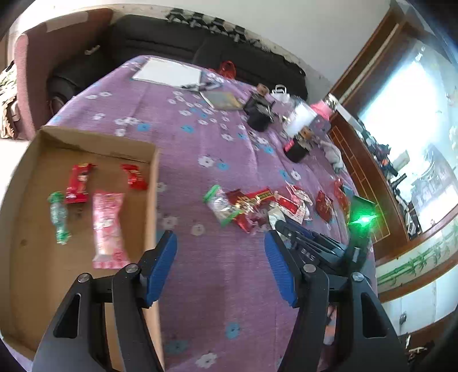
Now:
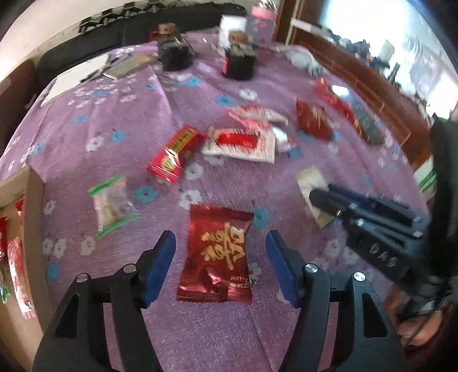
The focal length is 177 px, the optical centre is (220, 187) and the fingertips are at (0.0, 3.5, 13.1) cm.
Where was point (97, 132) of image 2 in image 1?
[207, 153]
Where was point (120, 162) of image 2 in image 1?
[224, 186]
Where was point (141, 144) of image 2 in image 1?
[238, 181]
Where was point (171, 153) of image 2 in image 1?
[257, 198]
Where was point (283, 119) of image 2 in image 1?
[310, 202]
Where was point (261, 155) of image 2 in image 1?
[297, 218]
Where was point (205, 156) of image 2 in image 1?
[272, 207]
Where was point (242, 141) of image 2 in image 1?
[290, 207]
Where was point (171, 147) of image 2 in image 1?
[257, 195]
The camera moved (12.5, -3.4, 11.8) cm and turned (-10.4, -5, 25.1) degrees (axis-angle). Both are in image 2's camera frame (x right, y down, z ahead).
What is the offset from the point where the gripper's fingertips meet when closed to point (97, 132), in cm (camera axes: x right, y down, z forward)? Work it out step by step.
Match in image 1: (207, 153)
Lens distortion: too large to triangulate
Depth by eye ≈ 18.1 cm
Right of the camera ≈ -16.1 cm
Down from the camera ≈ -7.3 cm
Offset = (right, down, depth) - fingertips = (-16.1, -7.3, 18.1) - (0.0, 3.5, 13.1) = (-16.1, -10.8, 5.0) cm
Is that point where the fingertips would close? no
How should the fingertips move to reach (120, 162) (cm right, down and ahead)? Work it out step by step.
Match in image 1: (224, 186)
Lens distortion: too large to triangulate
Depth by eye ≈ 16.3 cm
Right of the camera ≈ -10.4 cm
Down from the camera ≈ -2.6 cm
Offset = (right, down, depth) - fingertips = (-10.4, -2.6, 16.3) - (0.0, 3.5, 13.1) = (-10.4, -6.1, 3.2) cm
Is that point where the fingertips would close? no
